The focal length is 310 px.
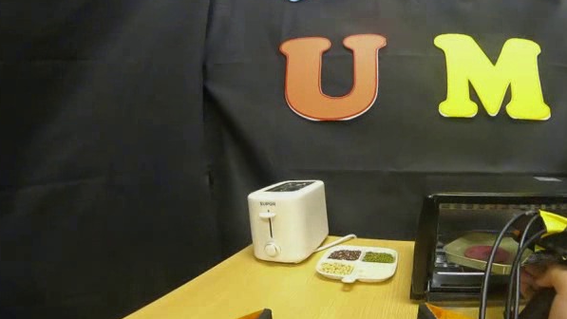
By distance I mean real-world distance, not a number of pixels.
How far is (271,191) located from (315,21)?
0.604m

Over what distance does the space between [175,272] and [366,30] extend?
0.963 metres

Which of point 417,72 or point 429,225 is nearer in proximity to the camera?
point 429,225

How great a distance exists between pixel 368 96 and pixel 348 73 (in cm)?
9.7

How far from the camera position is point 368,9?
0.774 m

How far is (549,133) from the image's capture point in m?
0.562

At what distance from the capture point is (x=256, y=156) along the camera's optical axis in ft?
2.907

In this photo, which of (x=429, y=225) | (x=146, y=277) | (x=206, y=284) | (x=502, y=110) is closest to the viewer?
(x=429, y=225)

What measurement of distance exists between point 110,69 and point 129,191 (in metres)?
0.353

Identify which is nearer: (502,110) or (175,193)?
(502,110)

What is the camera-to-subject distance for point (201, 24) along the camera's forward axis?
0.849 m

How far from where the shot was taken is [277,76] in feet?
2.841

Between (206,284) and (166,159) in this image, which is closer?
(206,284)

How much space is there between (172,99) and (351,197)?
23.15 inches

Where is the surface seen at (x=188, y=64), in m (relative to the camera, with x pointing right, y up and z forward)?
(-0.292, 0.320, 0.835)

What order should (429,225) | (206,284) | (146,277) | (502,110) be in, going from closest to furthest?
(429,225) < (206,284) < (502,110) < (146,277)

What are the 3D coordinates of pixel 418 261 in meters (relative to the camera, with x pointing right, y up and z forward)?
(0.188, -0.165, 0.377)

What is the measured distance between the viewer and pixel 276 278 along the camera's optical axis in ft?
1.683

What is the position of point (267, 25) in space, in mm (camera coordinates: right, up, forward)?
(-70, 481, 878)

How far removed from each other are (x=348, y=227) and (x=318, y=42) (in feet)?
2.007

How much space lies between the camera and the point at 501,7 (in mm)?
618

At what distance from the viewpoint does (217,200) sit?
93.7 centimetres

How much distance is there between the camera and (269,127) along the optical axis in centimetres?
87.1
